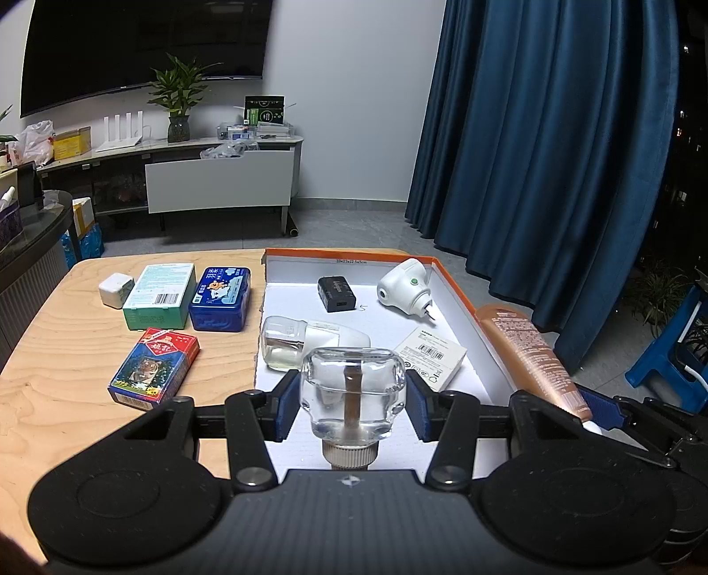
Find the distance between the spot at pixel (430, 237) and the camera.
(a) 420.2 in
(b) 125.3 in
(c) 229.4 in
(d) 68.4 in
d
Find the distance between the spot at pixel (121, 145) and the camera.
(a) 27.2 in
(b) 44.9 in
b
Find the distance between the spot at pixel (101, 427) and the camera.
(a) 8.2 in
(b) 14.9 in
a
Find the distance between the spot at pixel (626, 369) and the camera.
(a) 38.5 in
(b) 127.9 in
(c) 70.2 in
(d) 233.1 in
a
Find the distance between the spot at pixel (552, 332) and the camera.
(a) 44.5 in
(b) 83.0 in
a
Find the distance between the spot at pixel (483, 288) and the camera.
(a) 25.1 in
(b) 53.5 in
b
